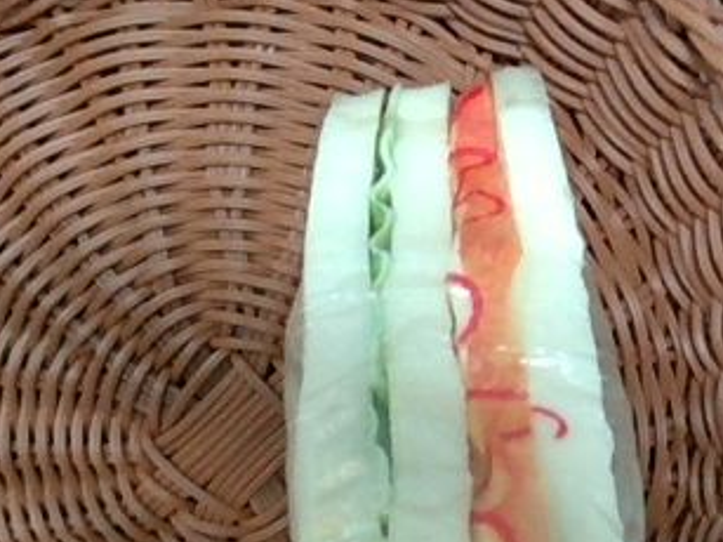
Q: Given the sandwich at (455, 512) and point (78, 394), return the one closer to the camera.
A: the sandwich at (455, 512)
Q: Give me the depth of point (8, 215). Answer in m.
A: 0.233 m
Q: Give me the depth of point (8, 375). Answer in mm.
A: 234 mm
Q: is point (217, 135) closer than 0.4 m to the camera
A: yes
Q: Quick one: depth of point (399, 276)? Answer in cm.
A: 15.7 cm
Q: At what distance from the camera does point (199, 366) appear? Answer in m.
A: 0.230 m
